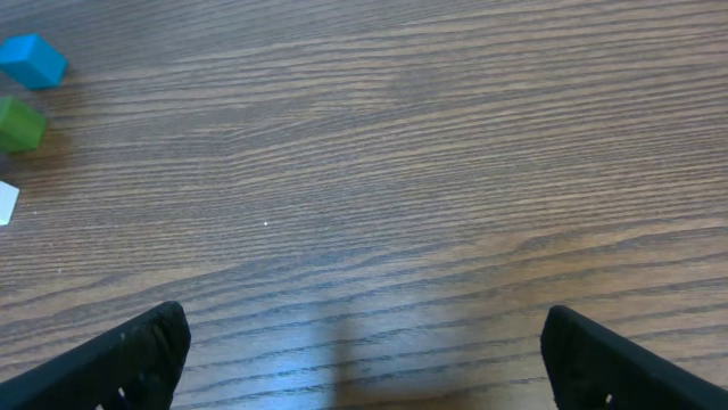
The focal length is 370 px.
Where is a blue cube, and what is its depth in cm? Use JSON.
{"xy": [31, 62], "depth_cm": 27.3}
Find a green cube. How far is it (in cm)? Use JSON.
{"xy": [21, 121], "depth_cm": 25.3}
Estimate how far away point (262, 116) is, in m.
0.247
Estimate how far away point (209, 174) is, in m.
0.233
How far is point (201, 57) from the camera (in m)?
0.278
